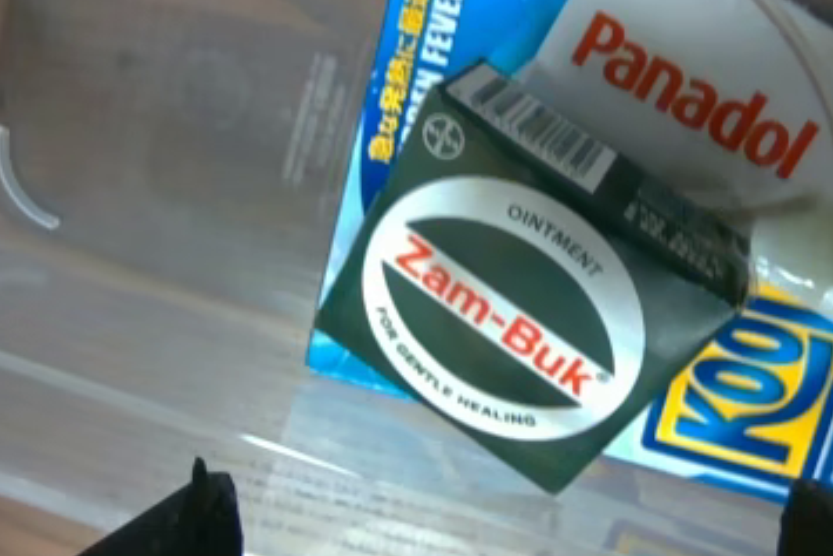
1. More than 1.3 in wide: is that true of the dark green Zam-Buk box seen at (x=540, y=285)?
yes
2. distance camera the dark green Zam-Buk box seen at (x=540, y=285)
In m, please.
0.130 m
